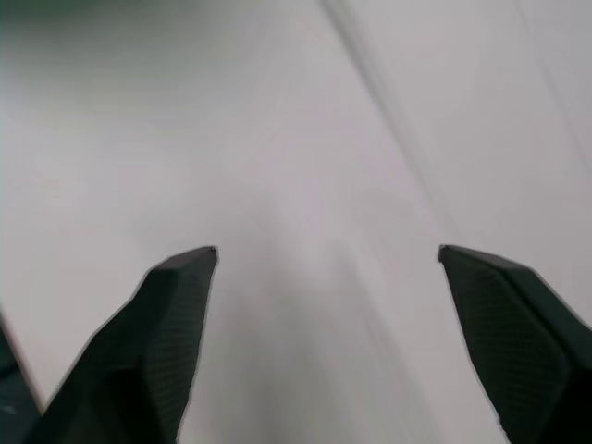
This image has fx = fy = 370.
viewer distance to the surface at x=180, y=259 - 84 millimetres
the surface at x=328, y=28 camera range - 219 millimetres
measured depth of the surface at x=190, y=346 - 76 millimetres
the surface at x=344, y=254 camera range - 210 millimetres
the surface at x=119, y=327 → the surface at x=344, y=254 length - 160 millimetres
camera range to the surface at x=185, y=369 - 73 millimetres
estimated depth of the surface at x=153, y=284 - 71 millimetres
